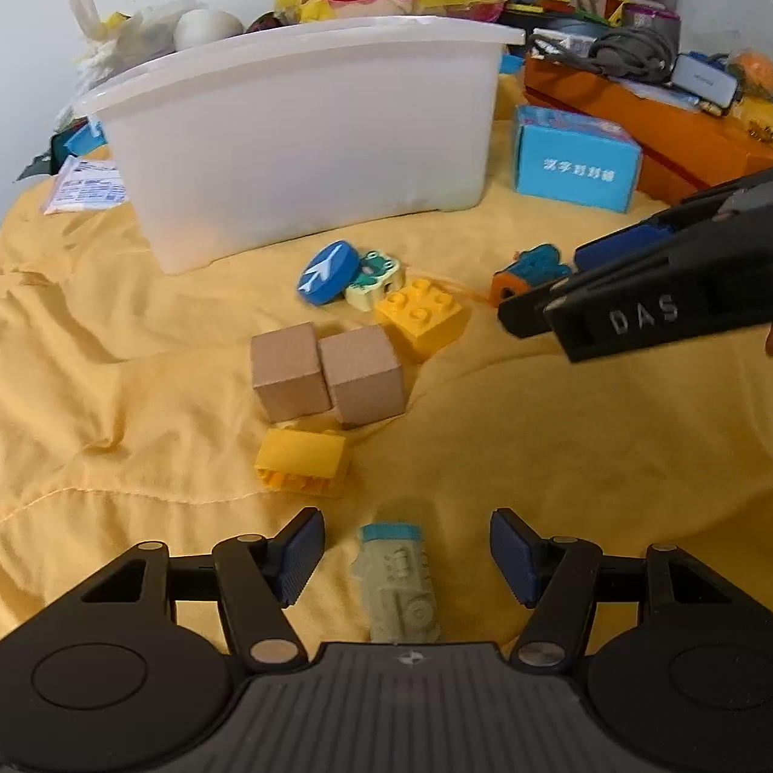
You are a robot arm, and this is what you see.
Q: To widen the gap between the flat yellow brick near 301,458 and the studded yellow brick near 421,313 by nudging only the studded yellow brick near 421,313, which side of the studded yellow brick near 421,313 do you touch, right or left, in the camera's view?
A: Left.
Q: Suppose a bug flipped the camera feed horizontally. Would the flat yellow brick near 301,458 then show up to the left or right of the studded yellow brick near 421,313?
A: Right.
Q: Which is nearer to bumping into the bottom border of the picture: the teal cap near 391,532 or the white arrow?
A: The teal cap.
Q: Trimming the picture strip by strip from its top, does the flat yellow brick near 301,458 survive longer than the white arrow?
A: Yes.
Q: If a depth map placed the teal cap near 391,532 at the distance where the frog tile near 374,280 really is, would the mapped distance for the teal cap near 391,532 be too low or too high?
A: Too high.
